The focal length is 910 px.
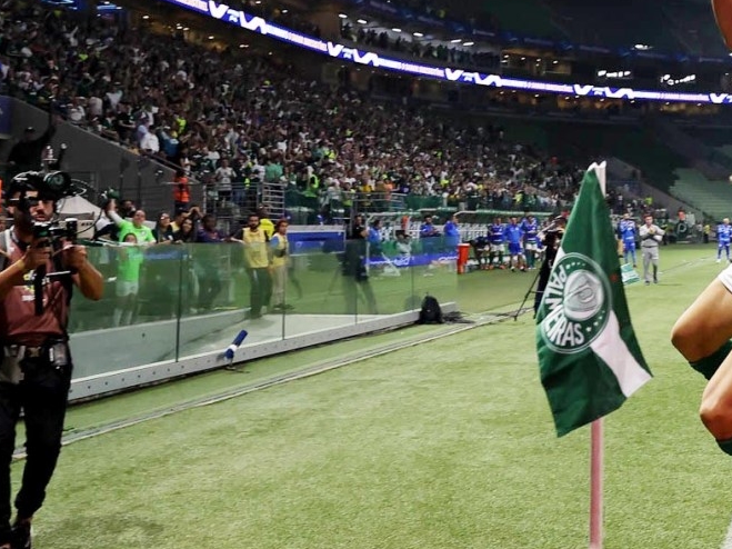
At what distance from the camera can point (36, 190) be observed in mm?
4534

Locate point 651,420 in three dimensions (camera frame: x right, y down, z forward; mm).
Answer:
(2212, 1134, 6967)

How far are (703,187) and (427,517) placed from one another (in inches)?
2264

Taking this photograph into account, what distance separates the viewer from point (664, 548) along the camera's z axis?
13.7ft

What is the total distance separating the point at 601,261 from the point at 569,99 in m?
61.8

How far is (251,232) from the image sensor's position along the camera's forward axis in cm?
1442

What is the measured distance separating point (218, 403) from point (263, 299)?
3522mm

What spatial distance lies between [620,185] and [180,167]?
37692mm

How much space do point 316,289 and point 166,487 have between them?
7564mm

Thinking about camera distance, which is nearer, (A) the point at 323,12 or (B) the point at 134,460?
(B) the point at 134,460

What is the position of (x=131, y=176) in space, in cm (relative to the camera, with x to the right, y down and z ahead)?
(-543, -230, 2161)

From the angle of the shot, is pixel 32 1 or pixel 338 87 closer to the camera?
pixel 32 1

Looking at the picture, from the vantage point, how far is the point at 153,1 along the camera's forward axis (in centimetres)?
3412

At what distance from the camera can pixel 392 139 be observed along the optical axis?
41989 millimetres

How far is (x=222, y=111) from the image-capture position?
29.9 m

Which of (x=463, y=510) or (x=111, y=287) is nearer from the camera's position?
(x=463, y=510)

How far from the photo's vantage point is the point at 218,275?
1140 cm

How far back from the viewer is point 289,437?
707 centimetres

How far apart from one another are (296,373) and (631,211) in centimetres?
4203

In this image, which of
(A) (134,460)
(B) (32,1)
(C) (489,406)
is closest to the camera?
(A) (134,460)

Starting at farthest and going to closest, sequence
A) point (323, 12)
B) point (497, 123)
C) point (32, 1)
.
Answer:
point (497, 123) > point (323, 12) > point (32, 1)

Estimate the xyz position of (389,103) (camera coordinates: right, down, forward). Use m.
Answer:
(1.26, -9.20, 48.86)

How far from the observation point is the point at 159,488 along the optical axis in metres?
5.79
